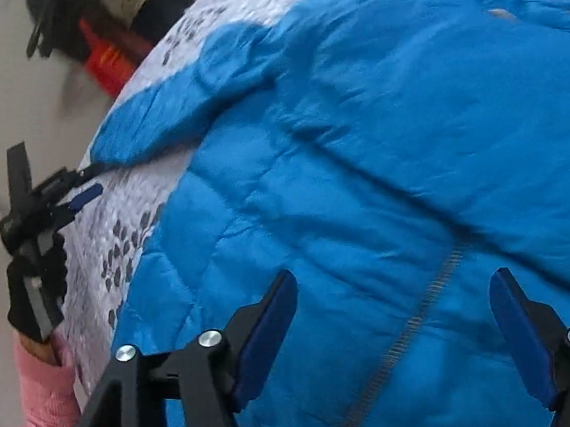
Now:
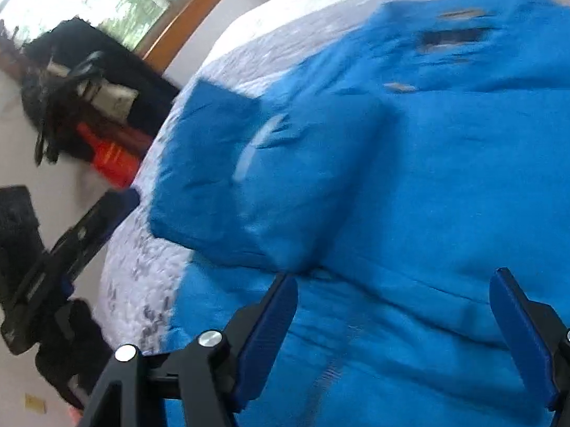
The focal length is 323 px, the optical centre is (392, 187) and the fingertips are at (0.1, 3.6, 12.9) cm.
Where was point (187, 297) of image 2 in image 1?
[177, 214]
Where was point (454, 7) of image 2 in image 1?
out of view
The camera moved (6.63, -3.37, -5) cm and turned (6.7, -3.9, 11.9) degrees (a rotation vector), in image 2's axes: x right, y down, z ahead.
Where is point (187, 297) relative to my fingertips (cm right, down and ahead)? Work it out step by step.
In image 1: (177, 214)
Lens distortion: too large to triangulate
Depth by eye ≈ 26.6 cm
Right of the camera ≈ -20.8 cm
Down from the camera ≈ 11.2 cm
Offset = (right, down, depth) − fingertips = (-20.8, 11.2, 26.6) − (0.1, 3.6, 12.9) = (-20.9, 7.6, 13.7) cm
Between the fingers? no
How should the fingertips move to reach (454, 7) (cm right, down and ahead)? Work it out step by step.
In image 1: out of view, so can't triangulate
Depth by eye ≈ 28.0 cm
Right of the camera ≈ 6.2 cm
Down from the camera ≈ -17.8 cm
Offset = (right, down, depth) − fingertips = (6.2, -17.8, 28.0) − (0.1, 3.6, 12.9) = (6.1, -21.4, 15.1) cm
Between the fingers? no
